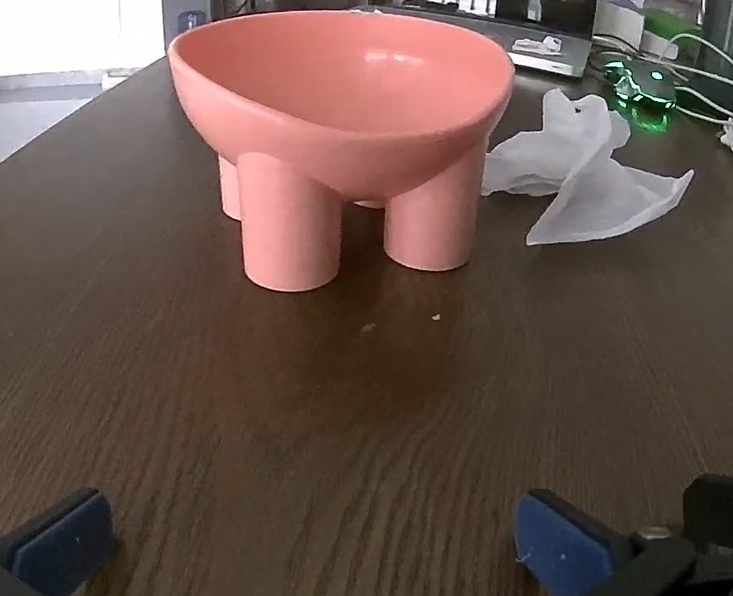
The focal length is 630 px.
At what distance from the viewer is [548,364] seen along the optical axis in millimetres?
195

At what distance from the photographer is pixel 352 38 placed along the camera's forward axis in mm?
258

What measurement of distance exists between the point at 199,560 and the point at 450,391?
88 millimetres

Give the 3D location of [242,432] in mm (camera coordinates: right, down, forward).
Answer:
(-33, 36, 163)

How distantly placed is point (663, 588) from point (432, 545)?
7.2 centimetres

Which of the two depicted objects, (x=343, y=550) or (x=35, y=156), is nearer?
(x=343, y=550)

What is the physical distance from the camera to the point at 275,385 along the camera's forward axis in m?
0.179

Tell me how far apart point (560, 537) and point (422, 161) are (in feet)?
0.404

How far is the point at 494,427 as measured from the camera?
17.1cm

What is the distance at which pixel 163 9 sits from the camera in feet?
9.979

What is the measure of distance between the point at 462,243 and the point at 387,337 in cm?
5.5

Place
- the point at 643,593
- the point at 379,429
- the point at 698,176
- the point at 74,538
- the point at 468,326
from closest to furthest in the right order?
the point at 643,593
the point at 74,538
the point at 379,429
the point at 468,326
the point at 698,176

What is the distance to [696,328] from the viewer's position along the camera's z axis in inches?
8.64

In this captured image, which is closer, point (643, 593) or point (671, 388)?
point (643, 593)

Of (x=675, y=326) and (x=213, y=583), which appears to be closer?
(x=213, y=583)

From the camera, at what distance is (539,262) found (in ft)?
0.820

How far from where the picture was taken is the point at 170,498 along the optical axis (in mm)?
141

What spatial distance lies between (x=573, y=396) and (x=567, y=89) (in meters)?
0.396

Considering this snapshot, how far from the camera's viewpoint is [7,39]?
10.174 feet

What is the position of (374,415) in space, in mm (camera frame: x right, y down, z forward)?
(3, 33, 171)

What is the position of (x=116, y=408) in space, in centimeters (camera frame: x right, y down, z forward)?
(-7.1, 3.1, 16.5)

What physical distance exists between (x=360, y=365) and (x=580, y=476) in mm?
73

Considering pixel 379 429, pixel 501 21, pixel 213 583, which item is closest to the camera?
pixel 213 583
